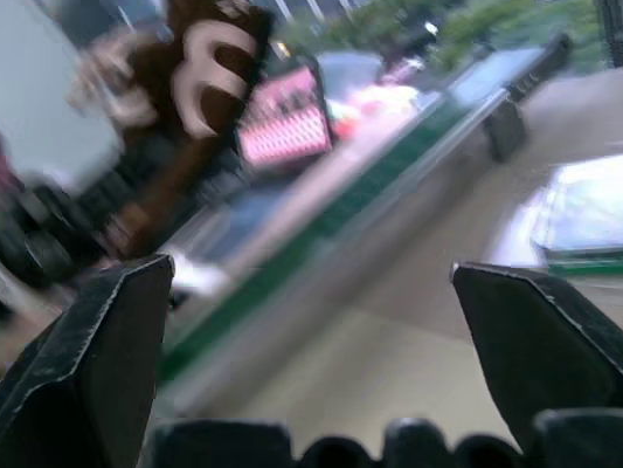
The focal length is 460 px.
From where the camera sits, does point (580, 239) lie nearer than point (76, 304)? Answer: Nope.
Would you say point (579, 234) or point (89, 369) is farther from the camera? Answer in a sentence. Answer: Of point (579, 234) and point (89, 369), the one sitting further away is point (579, 234).
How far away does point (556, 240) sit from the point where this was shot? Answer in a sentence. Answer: Looking through the camera, point (556, 240) is about 35.7 centimeters away.
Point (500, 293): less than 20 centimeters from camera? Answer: Yep.
